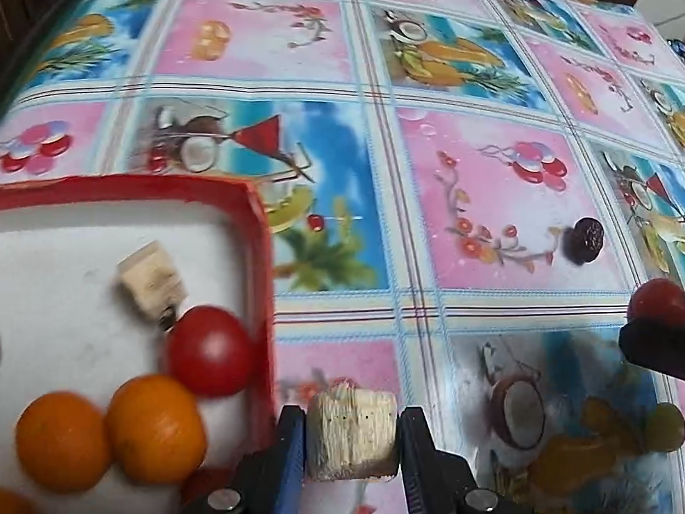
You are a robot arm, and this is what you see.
Prompt: If the small pale cut chunk @ [351, 426] and the beige chunk @ [147, 272] traded places, would the small pale cut chunk @ [351, 426] end up to the right or left of the beige chunk @ [147, 272]?
Response: Left.

Prompt: If you swept your eyes up from the bottom edge of the picture, which of the beige chunk @ [147, 272] or the small pale cut chunk @ [351, 426] would you come to first?
Response: The small pale cut chunk.

Prompt: In the picture, if the beige chunk @ [147, 272] slid a little to the left, would the sideways gap between the beige chunk @ [147, 272] and the small pale cut chunk @ [351, 426] widen?
Response: Yes.

Prompt: If you were moving the red-rimmed white tray @ [28, 256] instead, would you move it right or left, as the camera sees it, to put it dead centre?
Response: Right.

Prompt: With a dark bar growing down from the image's top, would the small pale cut chunk @ [351, 426] stay uncovered longer than the beige chunk @ [147, 272]?
Response: Yes.

